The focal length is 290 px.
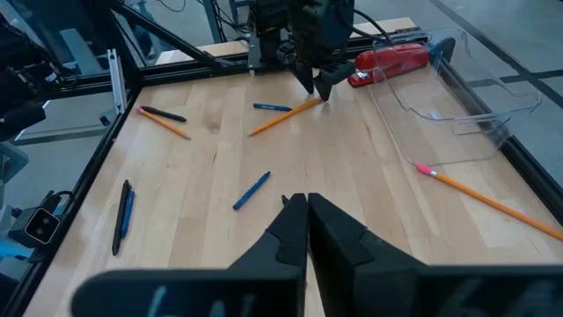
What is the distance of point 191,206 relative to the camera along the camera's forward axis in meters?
0.46

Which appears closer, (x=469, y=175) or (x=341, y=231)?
(x=341, y=231)

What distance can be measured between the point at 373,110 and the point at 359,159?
0.450ft

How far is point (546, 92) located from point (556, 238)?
1985mm

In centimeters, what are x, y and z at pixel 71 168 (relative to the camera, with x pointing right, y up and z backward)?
(-126.3, -7.0, -171.3)

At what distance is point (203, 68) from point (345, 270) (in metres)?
0.76

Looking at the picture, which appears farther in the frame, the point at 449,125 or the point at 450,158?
the point at 449,125

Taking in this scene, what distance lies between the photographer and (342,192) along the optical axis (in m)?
0.45

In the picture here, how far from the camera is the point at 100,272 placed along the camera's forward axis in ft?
1.33

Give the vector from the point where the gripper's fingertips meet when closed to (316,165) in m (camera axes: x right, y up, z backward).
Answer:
(0.051, 0.005, -0.383)

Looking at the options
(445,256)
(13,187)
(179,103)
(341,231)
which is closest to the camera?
(341,231)

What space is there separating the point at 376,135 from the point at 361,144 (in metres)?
0.04

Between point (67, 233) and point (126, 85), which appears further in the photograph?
point (126, 85)

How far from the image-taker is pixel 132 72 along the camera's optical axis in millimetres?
732

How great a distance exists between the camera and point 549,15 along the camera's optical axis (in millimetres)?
2372

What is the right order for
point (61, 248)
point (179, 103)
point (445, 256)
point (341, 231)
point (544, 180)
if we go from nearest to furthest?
point (341, 231) → point (445, 256) → point (544, 180) → point (61, 248) → point (179, 103)

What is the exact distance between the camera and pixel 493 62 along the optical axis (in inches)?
80.22

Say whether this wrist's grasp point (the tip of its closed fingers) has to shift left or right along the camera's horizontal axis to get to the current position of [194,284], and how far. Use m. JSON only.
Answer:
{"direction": "left", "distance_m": 0.021}

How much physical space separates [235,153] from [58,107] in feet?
7.91

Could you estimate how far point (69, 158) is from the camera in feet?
5.87

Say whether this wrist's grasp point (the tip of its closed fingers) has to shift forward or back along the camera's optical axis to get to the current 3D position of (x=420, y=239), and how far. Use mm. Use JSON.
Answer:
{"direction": "forward", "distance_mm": 271}

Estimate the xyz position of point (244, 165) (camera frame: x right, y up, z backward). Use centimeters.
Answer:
(-6.5, -1.6, -51.1)

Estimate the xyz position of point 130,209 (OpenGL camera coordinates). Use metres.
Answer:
(-0.250, -0.087, -0.474)

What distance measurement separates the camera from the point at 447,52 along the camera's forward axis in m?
0.63

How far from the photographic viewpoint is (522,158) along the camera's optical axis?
1.414 feet

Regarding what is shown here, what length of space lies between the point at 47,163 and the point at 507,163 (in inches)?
88.59

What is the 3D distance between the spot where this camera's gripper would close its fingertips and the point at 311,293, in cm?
28.6
